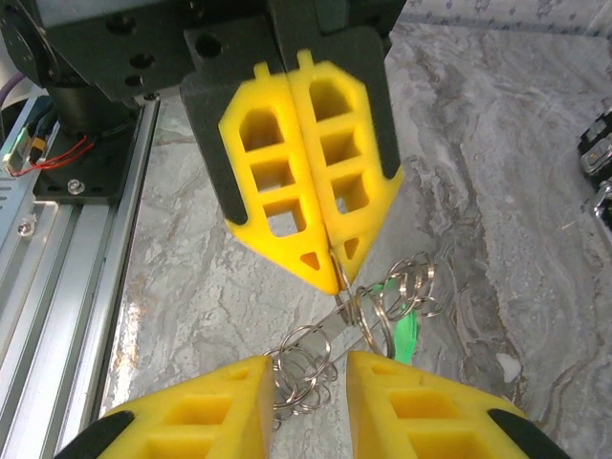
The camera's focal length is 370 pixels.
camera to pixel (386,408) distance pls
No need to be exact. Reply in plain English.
Pixel (386,408) appears at a camera distance of 0.06 metres.
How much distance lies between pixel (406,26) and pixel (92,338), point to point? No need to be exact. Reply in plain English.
A straight line from pixel (406,26) to pixel (92,338) would be 0.59 metres long.
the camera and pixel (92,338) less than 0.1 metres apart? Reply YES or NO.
NO
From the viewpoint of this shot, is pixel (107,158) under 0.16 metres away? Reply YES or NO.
NO
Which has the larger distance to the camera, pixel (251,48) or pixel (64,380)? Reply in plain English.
Measured from the camera, the farther of pixel (251,48) and pixel (64,380) is pixel (64,380).
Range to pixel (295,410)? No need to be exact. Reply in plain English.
Looking through the camera, pixel (295,410) is about 0.25 metres away.
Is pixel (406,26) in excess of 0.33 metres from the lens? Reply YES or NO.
YES
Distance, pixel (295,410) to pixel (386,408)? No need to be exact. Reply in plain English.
In the real scene, pixel (295,410) and pixel (386,408) are separated by 0.21 metres, point to point.
